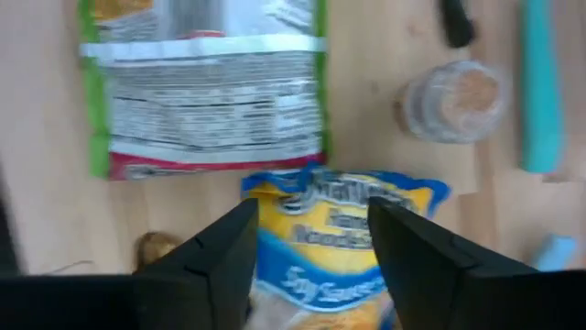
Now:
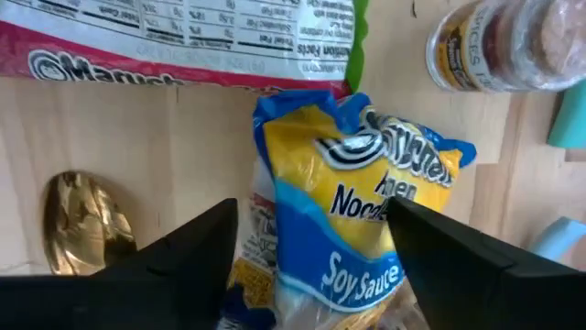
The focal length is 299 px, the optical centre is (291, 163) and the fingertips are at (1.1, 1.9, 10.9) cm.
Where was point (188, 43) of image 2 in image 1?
[210, 150]
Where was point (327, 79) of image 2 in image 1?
[304, 155]
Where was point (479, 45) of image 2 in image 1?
[412, 114]
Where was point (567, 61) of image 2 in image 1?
[463, 124]
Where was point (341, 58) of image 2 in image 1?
[312, 139]
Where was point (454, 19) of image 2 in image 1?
[398, 95]
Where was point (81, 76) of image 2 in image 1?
[153, 175]
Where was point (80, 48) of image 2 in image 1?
[151, 160]
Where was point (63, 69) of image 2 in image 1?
[143, 173]
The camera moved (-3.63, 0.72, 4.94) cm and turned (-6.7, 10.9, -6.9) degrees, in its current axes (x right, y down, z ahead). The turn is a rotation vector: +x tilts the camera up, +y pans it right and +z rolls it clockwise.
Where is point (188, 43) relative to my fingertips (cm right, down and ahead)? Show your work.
Same point in image 1: (210, 150)
Lens distortion: small
With the camera's turn undone = (210, 150) rotated by (6.7, -10.9, 6.9) degrees = (148, 98)
Disparity in y = 98 - 43 = 55 px
Pixels from centre = 98 - 163 = -65 px
Depth = (focal length * move down - pixels from centre * move ahead) / disparity = (299 * 0.72 - (-65) * 4.94) / 55 = (215.28 - (-321.1)) / 55 = 536.38 / 55 = 9.8 cm
Right of the camera = (x - centre x) * depth / focal length = (188 - 291) * 9.8 / 299 = -3.4 cm
Down from the camera = (y - centre y) * depth / focal length = (43 - 163) * 9.8 / 299 = -3.9 cm
From the fingertips = (right, down, depth) - fingertips = (-3.4, -3.9, 9.8) - (1.1, 1.9, 10.9) = (-4.5, -5.8, -1.1) cm
Is that point where the fingertips would close? no
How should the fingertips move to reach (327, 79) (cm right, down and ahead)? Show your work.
Same point in image 1: (304, 155)
Lens distortion: small
With the camera's turn undone = (304, 155) rotated by (6.7, -10.9, 6.9) degrees = (250, 118)
Disparity in x = 250 - 327 = -77 px
Pixels from centre = 250 - 291 = -41 px
Depth = (focal length * move right - pixels from centre * move ahead) / disparity = (299 * (-3.63) - (-41) * 4.94) / (-77) = (-1085.37 - (-202.54)) / (-77) = -882.83 / (-77) = 11.5 cm
Right of the camera = (x - centre x) * depth / focal length = (327 - 291) * 11.5 / 299 = 1.4 cm
Down from the camera = (y - centre y) * depth / focal length = (79 - 163) * 11.5 / 299 = -3.2 cm
From the fingertips = (right, down, depth) - fingertips = (1.4, -3.2, 11.5) - (1.1, 1.9, 10.9) = (0.3, -5.1, 0.6) cm
Is that point where the fingertips would close? no
